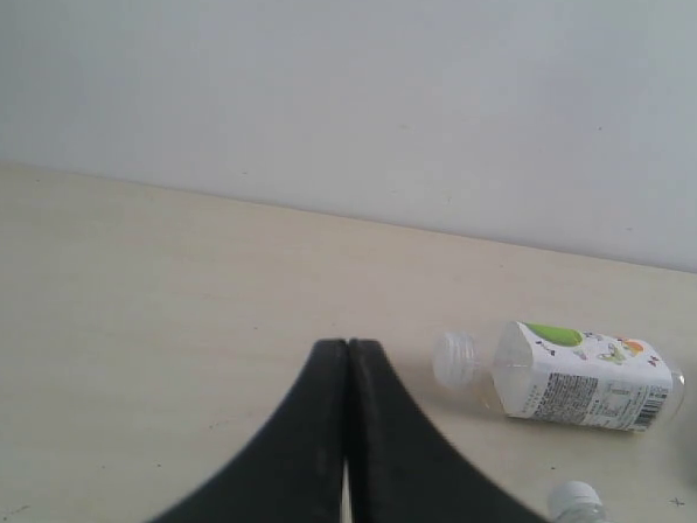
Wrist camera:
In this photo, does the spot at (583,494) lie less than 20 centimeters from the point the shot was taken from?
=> No
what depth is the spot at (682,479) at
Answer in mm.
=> It's roughly 430 millimeters from the lens.
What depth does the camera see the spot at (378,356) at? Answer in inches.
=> The depth is 4 inches.
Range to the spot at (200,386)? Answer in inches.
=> Roughly 16 inches from the viewpoint.
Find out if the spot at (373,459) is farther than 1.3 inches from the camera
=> Yes
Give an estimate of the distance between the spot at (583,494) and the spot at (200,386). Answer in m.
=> Around 0.26 meters, point to point.
